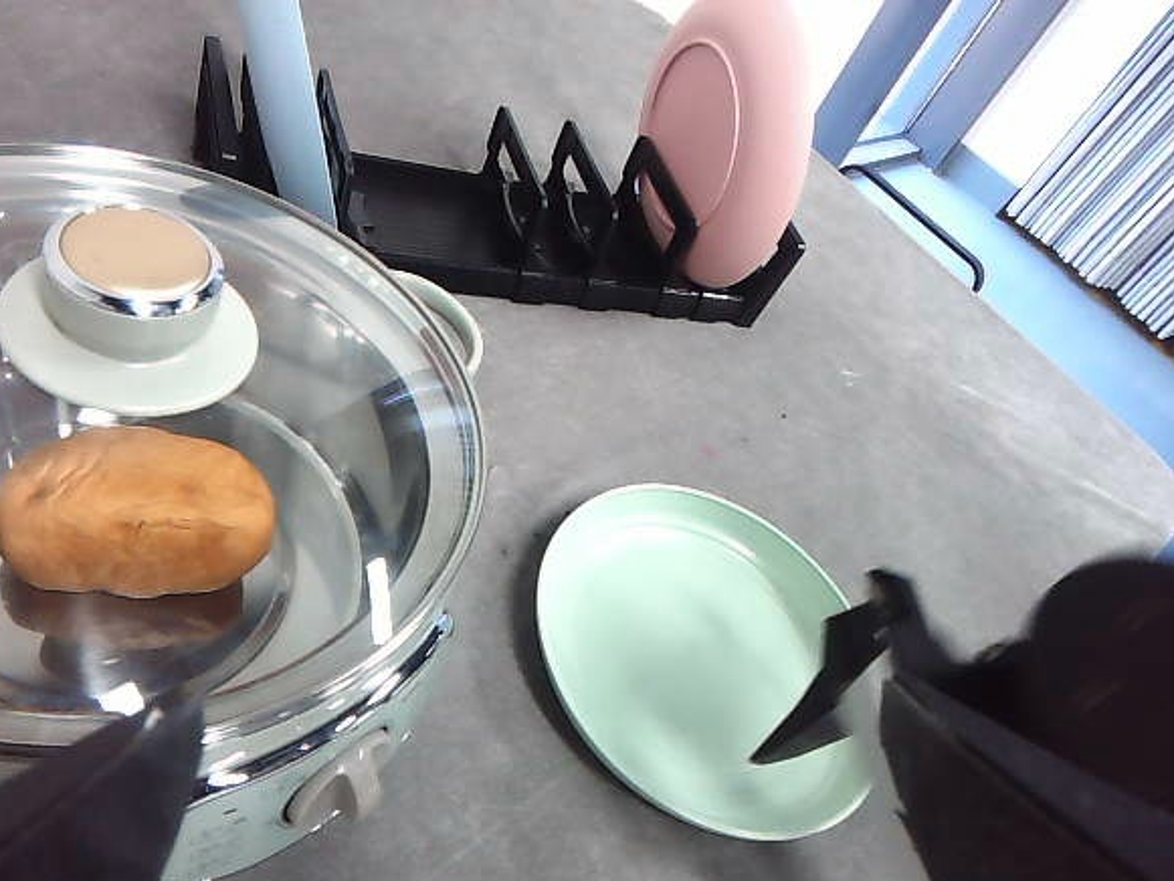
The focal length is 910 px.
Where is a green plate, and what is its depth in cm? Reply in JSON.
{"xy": [683, 611], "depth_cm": 51.1}
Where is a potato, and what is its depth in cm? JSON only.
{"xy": [140, 514], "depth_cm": 32.6}
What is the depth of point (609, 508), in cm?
51.8
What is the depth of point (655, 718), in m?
0.459
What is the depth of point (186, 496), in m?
0.334
